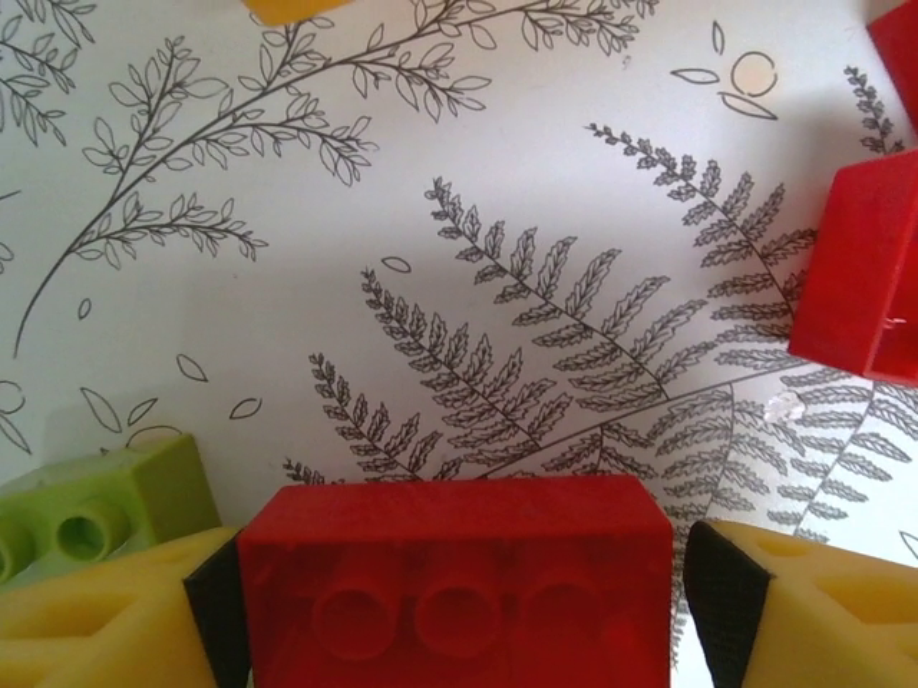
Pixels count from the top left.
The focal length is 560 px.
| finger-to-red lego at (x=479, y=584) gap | 0.7 inches |
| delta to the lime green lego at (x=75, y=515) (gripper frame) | 2.4 inches left / 0.5 inches up / 0.2 inches back |
